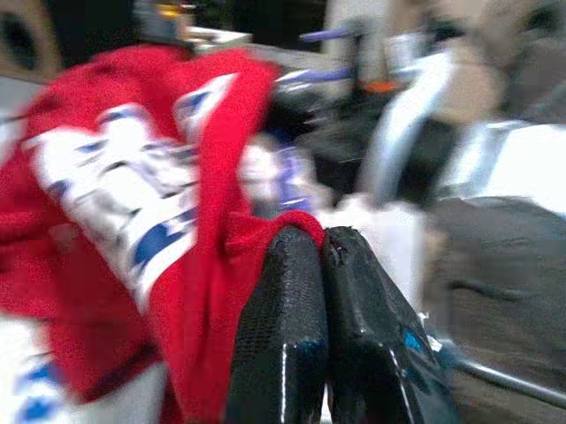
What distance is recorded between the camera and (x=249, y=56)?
0.663 feet

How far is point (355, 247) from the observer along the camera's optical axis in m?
0.078

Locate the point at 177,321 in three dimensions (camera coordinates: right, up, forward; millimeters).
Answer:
(-34, -35, 115)

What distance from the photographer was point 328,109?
0.209m

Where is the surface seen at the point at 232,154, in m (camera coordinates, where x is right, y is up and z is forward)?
(-0.022, 0.025, 0.151)

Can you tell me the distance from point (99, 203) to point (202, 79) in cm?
8.4

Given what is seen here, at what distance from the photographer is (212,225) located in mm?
127

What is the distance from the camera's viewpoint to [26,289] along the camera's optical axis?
222mm

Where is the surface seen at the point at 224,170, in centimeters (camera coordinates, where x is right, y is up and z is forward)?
(-2.4, 1.7, 14.3)

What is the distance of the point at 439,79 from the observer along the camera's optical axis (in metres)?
0.177

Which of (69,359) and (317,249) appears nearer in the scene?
(317,249)

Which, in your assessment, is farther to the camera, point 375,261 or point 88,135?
point 88,135

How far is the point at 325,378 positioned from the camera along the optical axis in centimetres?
6.1

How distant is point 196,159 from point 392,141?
3.48 inches

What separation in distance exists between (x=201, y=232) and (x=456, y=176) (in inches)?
4.92

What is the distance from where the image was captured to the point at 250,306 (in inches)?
2.60

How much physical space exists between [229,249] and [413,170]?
0.323 feet

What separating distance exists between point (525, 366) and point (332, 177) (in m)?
0.924

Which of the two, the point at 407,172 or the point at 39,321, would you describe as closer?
the point at 407,172

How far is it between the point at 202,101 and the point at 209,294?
10.7 centimetres

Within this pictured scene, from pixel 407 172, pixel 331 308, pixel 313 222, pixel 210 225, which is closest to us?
pixel 331 308

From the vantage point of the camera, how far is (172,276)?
0.428ft

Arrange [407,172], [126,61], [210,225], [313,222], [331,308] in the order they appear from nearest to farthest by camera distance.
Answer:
[331,308]
[313,222]
[210,225]
[407,172]
[126,61]
